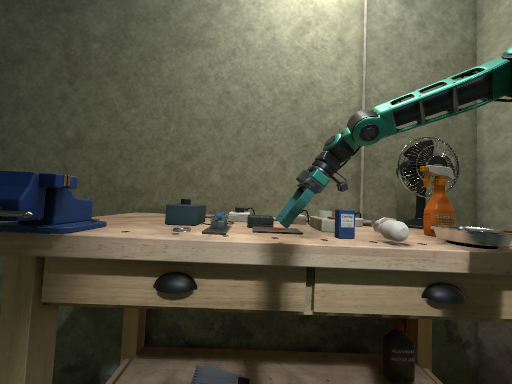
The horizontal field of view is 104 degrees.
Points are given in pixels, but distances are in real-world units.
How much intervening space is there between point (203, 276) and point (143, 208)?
73.7 cm

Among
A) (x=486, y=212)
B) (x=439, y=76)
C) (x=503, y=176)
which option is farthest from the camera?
(x=439, y=76)

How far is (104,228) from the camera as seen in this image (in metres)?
0.52

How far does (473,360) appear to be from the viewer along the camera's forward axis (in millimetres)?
1040

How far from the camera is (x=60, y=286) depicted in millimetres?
475

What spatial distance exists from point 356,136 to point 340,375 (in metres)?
0.98

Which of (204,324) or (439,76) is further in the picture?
(439,76)

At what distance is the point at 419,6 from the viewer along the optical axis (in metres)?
1.12

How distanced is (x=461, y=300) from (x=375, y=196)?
66.4cm

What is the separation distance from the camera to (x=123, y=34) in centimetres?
108.3

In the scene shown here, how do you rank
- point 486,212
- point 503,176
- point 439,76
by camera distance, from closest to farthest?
1. point 503,176
2. point 486,212
3. point 439,76

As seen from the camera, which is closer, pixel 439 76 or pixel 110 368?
pixel 110 368

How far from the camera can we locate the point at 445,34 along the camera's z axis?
3.646 ft

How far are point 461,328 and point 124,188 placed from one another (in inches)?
74.74

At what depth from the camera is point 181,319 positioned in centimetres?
102.5

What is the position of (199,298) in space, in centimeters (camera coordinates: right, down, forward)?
(-13.5, 25.4, 47.9)

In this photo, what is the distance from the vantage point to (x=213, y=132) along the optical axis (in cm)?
106.8

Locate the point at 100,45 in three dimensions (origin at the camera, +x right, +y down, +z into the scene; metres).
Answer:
(-0.833, -0.785, 1.078)

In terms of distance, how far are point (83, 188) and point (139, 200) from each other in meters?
0.30

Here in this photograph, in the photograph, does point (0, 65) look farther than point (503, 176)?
Yes

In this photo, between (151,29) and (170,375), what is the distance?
5.439ft

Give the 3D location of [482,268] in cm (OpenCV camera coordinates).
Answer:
(49.2, 16.6, 43.7)

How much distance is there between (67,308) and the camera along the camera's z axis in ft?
3.34
